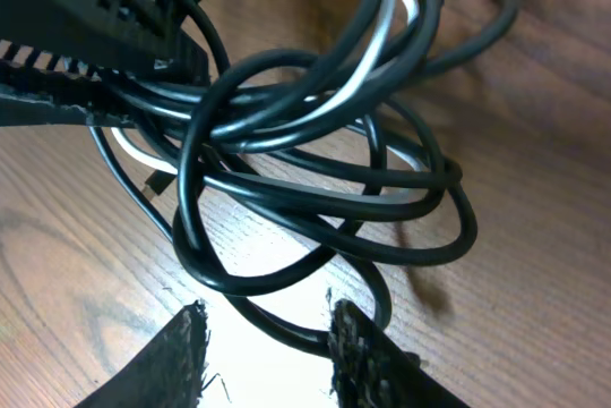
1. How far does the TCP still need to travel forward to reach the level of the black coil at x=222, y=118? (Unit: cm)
Roughly 2.1 centimeters.
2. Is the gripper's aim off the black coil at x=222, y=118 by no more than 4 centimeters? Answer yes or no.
No.
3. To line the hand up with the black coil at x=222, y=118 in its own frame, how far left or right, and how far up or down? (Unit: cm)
Left: 0.9 centimeters, then up: 5.2 centimeters.
